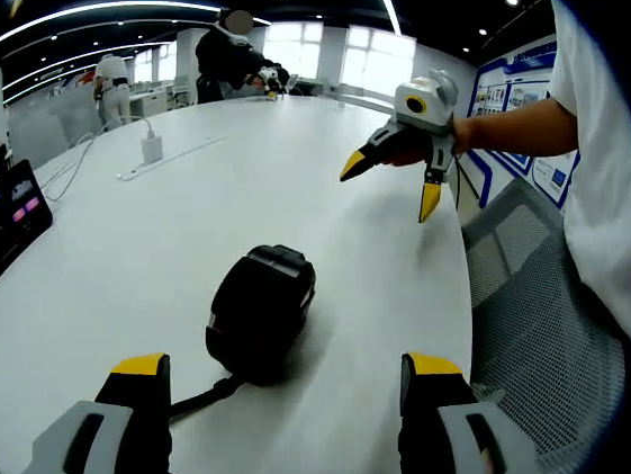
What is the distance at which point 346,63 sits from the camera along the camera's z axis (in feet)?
14.058

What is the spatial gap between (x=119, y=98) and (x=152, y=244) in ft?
7.980

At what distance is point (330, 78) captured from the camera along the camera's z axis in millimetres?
4554

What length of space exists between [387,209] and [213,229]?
0.882 ft

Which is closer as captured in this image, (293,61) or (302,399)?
(302,399)

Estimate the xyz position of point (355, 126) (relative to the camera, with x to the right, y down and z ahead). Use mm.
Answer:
(175, -459, 909)

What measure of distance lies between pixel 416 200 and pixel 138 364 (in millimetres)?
473

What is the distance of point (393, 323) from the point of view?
209 millimetres

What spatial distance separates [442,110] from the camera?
9.04 inches

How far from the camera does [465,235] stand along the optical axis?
0.380 meters

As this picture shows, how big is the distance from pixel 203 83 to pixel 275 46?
4781mm

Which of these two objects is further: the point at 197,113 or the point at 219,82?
the point at 219,82

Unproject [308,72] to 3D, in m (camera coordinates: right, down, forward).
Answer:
(-0.068, -3.833, 4.587)

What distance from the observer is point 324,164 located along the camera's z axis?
484mm

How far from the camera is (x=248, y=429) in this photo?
0.383ft

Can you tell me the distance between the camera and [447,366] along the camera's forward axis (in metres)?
0.086

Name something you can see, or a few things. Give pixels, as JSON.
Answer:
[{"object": "blue wall boards", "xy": [502, 86]}]

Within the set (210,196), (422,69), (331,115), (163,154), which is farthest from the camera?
(422,69)
